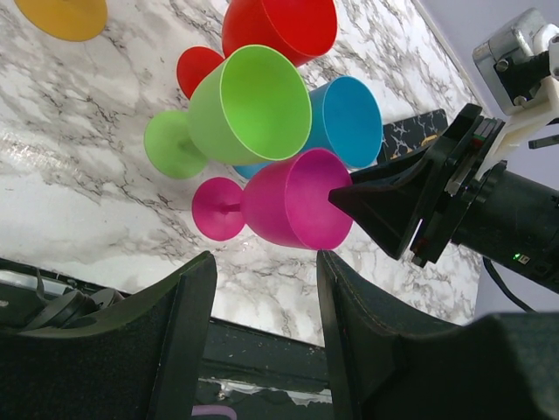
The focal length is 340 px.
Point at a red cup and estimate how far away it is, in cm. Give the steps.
Position in the image: (300, 28)
Edges: (222, 33), (335, 33)
Apparent size = 335 − 222 = 113 px
Physical size ≈ 9.9 cm
Depth = focal length × physical size ÷ apparent size = 340 × 9.9 ÷ 113 = 29.8 cm
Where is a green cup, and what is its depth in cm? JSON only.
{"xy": [249, 117], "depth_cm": 31.0}
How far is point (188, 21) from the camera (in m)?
0.387
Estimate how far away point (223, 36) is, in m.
0.302
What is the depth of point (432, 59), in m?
0.757
